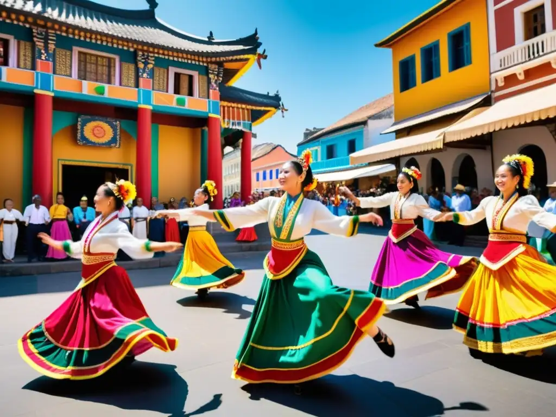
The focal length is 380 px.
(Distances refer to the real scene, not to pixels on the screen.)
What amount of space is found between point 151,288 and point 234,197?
9.01 meters

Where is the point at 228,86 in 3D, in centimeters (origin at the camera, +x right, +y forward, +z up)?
(-221, 1722, 551)

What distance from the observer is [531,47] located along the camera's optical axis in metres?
11.6

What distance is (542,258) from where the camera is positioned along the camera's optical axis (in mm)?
3611

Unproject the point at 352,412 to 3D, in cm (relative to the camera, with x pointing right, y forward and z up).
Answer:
(49, 255, -136)

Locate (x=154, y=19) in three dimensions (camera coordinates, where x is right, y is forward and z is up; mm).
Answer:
(-5422, 16781, 8282)

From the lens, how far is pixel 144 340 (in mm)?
3055

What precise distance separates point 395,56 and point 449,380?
702 inches

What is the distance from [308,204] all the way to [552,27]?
12383 mm

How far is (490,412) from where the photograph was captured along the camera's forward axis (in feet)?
8.27

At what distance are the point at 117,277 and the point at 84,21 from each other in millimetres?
13097

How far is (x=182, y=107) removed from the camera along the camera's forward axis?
47.4 feet

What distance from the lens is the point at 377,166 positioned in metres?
21.3

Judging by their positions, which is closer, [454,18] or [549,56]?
[549,56]

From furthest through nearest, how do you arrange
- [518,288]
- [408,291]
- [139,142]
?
[139,142]
[408,291]
[518,288]

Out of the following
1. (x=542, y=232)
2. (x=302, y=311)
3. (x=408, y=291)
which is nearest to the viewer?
(x=302, y=311)

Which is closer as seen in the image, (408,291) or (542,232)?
(408,291)

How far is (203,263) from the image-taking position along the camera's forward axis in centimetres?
589

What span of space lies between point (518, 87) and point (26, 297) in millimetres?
14190

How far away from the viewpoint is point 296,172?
3115 mm

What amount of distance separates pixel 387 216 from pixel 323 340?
19.2 m

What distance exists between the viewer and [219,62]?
48.6 feet

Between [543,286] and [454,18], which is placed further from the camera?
[454,18]
